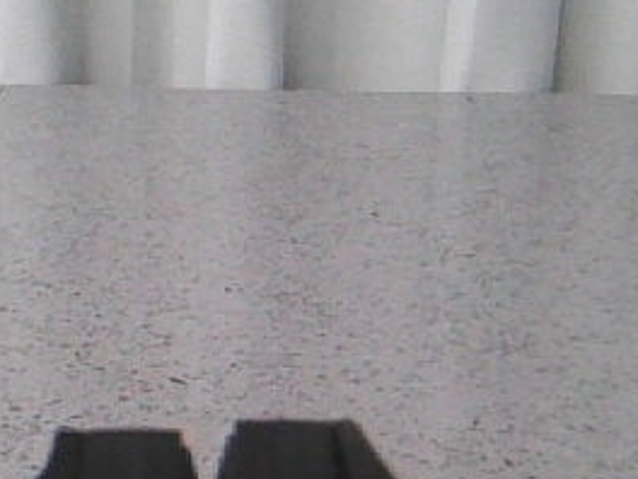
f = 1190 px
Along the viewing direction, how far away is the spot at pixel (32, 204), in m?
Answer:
0.508m or so.
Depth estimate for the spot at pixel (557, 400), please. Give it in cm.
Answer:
I'd estimate 38.2cm.
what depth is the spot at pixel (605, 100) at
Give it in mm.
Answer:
About 718mm from the camera.
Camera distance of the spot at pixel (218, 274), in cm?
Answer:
The spot at pixel (218, 274) sits about 45.2cm away.
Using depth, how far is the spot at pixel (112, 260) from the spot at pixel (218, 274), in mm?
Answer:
I'd say 43mm.
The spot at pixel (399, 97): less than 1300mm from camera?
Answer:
Yes.
